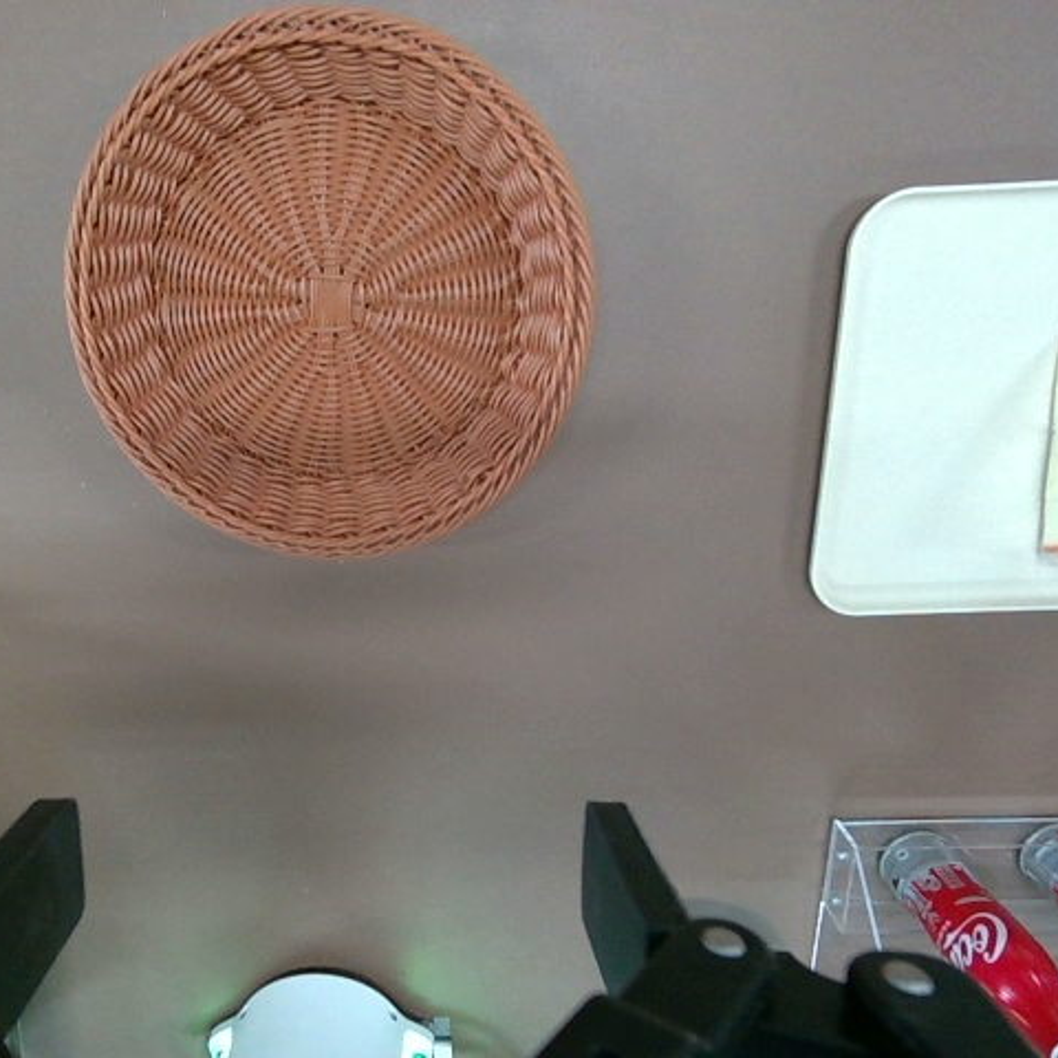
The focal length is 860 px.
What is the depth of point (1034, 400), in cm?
52.4
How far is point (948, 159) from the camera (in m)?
0.482
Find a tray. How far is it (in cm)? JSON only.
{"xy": [926, 397], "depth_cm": 52.6}
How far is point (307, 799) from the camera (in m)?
0.642
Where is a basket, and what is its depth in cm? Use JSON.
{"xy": [329, 331], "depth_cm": 51.5}
